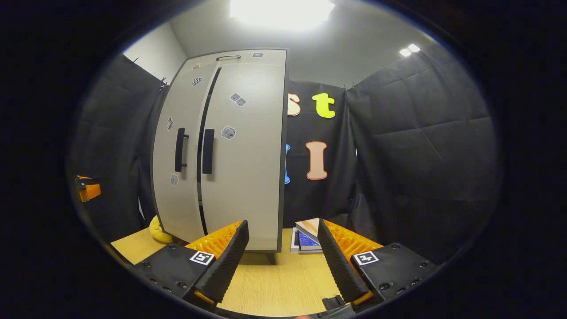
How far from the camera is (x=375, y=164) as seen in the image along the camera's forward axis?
750mm

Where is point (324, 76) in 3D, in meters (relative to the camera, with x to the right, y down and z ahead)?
(0.377, -0.937, 1.077)

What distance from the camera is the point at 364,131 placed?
853 millimetres

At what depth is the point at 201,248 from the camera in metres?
0.076

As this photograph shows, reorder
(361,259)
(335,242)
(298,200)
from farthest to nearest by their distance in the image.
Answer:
(298,200) → (335,242) → (361,259)

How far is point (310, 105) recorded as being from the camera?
1066 millimetres

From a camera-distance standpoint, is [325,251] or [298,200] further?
[298,200]

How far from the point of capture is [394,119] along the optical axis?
57.3 cm

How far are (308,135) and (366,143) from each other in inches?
17.06

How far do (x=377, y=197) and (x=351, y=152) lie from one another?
45.0cm

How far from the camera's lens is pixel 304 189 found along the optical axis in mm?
1019

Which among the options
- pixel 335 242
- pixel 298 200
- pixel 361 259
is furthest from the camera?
pixel 298 200

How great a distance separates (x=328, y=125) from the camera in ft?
3.495

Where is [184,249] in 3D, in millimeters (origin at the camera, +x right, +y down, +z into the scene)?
(-71, 69, 62)

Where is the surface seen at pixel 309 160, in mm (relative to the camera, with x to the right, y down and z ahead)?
(180, -26, 1032)

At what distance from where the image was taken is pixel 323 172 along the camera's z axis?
103.9cm

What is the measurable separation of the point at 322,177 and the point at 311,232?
1.579ft

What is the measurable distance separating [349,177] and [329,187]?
0.180 metres

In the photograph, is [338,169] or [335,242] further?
[338,169]

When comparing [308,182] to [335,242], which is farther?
[308,182]

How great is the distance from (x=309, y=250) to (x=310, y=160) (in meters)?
0.691

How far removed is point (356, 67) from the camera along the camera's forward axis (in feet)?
3.102

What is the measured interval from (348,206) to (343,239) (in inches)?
41.37
